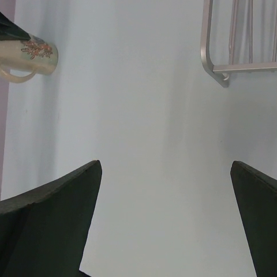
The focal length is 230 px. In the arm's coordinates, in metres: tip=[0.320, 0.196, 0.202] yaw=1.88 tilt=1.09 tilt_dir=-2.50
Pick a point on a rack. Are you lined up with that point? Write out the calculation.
Rack: at (217, 69)
Spot straight below the gripper: (239, 164)
Error right in the image ≈ 0.001 m
Error up in the image ≈ 0.104 m
Image right, in the arm's axes = (cos(yaw), sin(yaw)) = (cos(1.88), sin(1.88)) = (-0.304, 0.953)
Image up, in the arm's axes = (-sin(yaw), cos(yaw)) = (-0.953, -0.304)
Move = error right · image right + error up · image up = 0.001 · (-0.304, 0.953) + 0.104 · (-0.953, -0.304) = (-0.099, -0.031) m
Goal = tip + move = (0.320, 0.196) + (-0.099, -0.031) = (0.221, 0.165) m
Length of the move = √((-0.099)² + (-0.031)²) = 0.104 m
Lined up (within 0.02 m)? 0.104 ≥ 0.02, so no
